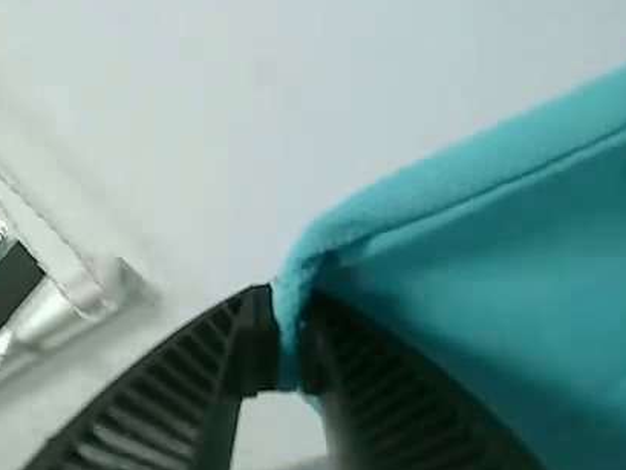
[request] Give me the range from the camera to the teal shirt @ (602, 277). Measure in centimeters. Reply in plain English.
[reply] The z-distance from the camera to the teal shirt @ (602, 277) is 13.1 cm.
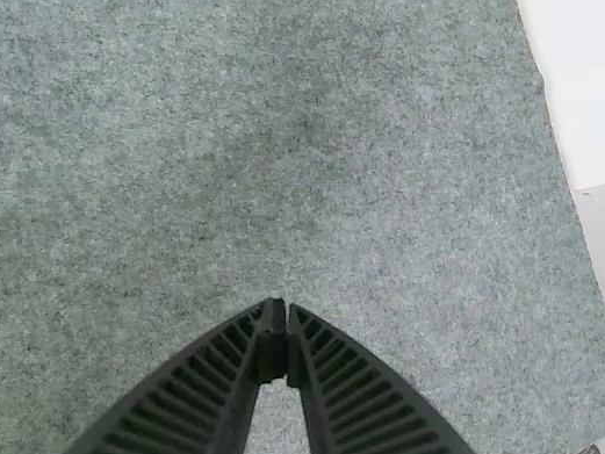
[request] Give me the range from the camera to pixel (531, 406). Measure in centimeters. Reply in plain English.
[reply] The z-distance from the camera to pixel (531, 406) is 39.9 cm.
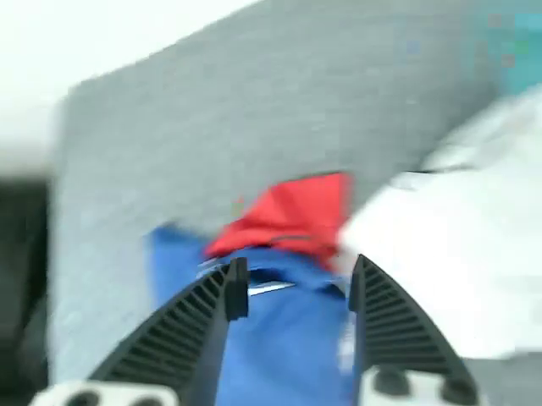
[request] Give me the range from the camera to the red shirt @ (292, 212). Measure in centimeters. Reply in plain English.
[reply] The z-distance from the camera to the red shirt @ (292, 212) is 33.9 cm.
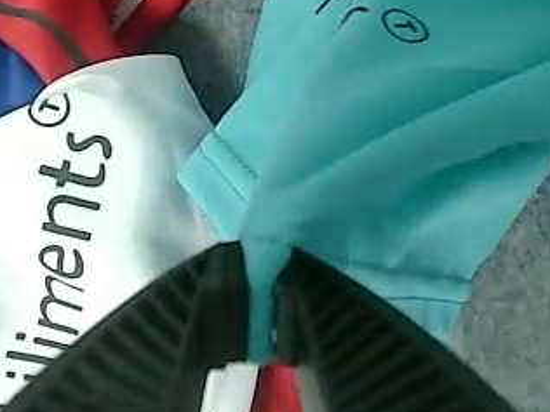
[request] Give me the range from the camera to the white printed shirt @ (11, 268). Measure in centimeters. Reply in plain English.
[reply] The z-distance from the camera to the white printed shirt @ (11, 268) is 22.4 cm.
